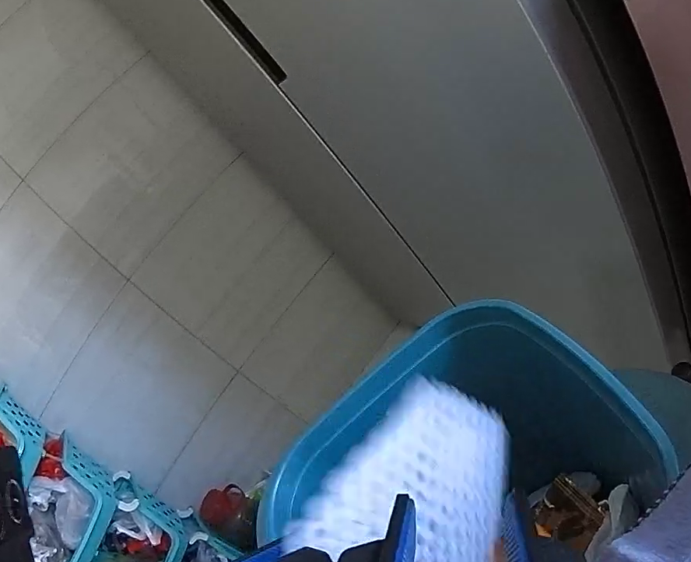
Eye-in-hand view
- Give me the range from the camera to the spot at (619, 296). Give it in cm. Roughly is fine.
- 59 cm
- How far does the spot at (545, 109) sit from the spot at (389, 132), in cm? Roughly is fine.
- 28 cm
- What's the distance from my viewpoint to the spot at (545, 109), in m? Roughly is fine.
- 0.46 m
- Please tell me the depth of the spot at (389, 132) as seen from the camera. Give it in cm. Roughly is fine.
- 69 cm
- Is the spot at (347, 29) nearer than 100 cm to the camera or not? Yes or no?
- yes
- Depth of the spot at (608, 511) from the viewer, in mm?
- 220 mm
